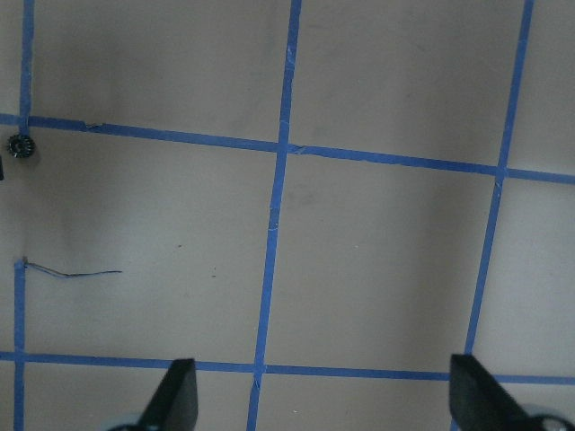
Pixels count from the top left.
Q1. How far is the small black bearing gear located at (21, 144) from where the picture was taken (cm)?
A1. 39.5 cm.

Q2. Set the gripper width for the small black bearing gear located at (21, 144): how wide is it (cm)?
A2. 2.5 cm.

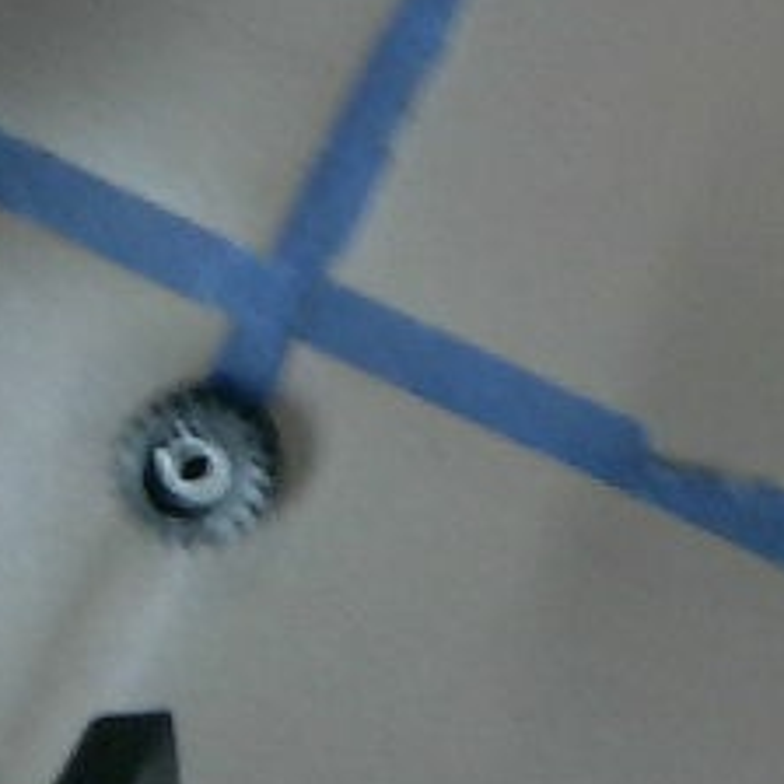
Q3. How far is the small black bearing gear from where the picture was taken (cm)?
A3. 22.8 cm.

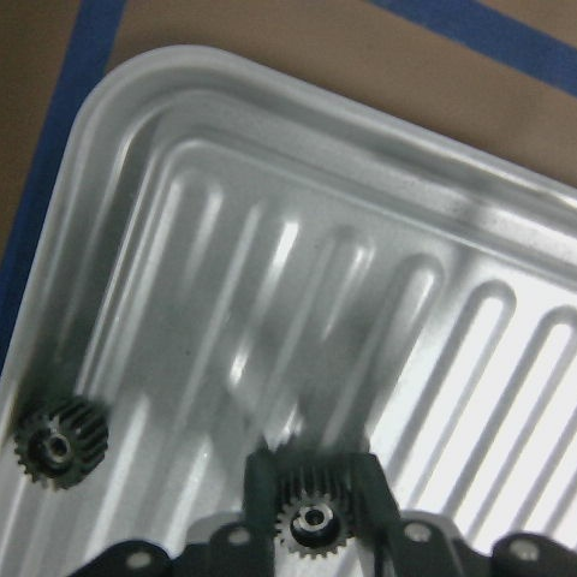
Q4. How far is the small black bearing gear located at (60, 439) from where the picture was taken (cm)?
A4. 14.3 cm.

